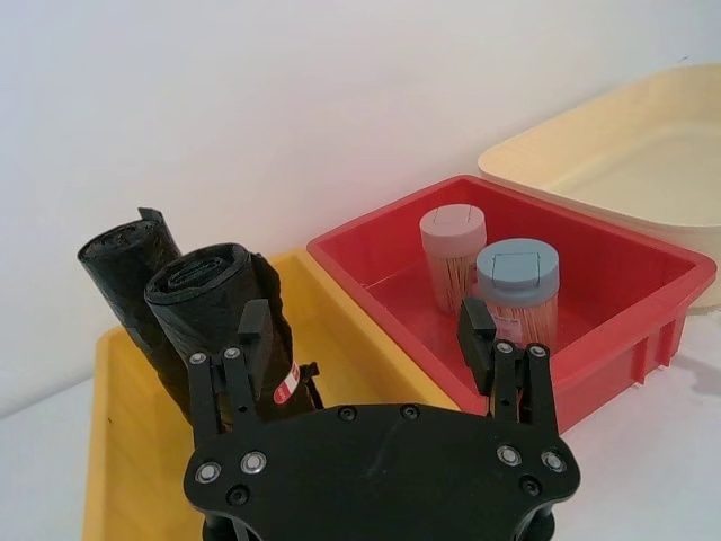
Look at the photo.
Out of the surface at column 375, row 132 and the yellow bin at column 112, row 450, closest to the camera is the yellow bin at column 112, row 450.
Of the surface at column 279, row 26 and the black garbage bag at column 214, row 311, the more remote from the camera is the surface at column 279, row 26.
From the camera's viewpoint, the closer of the surface at column 305, row 503 and the surface at column 243, row 81 is the surface at column 305, row 503.
The distance between the camera and the surface at column 138, row 378 comes out to 34.3 cm.
Looking through the camera, the surface at column 230, row 53 is about 36.0 cm away.
Measured from the camera, the surface at column 171, row 405 is 34.7 cm away.
